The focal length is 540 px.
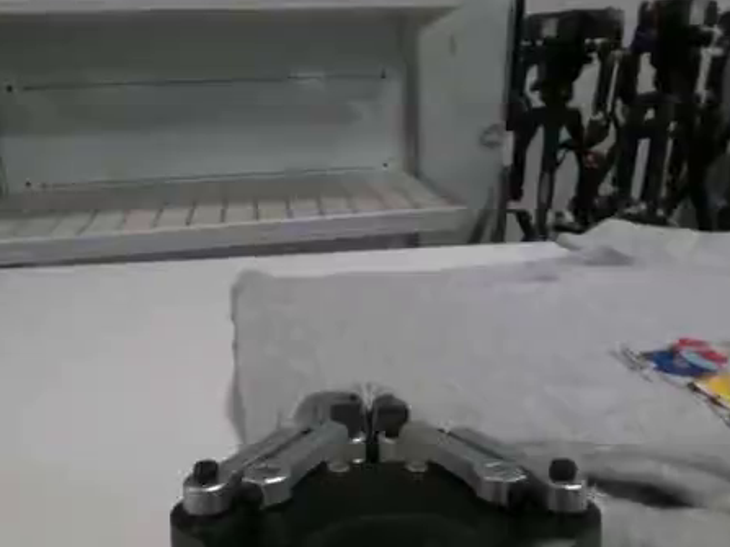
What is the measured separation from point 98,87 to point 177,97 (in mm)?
159

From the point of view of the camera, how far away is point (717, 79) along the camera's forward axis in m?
1.362

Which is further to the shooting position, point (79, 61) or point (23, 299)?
point (79, 61)

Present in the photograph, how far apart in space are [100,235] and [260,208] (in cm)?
28.3

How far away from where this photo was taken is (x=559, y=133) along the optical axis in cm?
107.6

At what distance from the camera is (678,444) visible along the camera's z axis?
0.288m

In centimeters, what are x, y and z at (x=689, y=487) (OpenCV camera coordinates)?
(14.1, 9.3, 24.0)

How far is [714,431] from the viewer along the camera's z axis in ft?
0.995

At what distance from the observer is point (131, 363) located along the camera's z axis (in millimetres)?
364

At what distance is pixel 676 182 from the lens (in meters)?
1.320

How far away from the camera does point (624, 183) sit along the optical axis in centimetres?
117.0

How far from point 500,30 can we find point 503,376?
631 millimetres

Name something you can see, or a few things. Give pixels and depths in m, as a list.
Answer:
- shirt [497,327]: 0.420 m

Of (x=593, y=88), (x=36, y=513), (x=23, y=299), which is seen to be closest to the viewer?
(x=36, y=513)

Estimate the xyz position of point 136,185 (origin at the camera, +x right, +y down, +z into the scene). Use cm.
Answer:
(-49.9, -19.2, 115.1)

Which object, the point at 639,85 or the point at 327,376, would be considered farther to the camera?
the point at 639,85

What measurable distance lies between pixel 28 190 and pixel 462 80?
925mm

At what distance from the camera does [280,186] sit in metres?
1.143
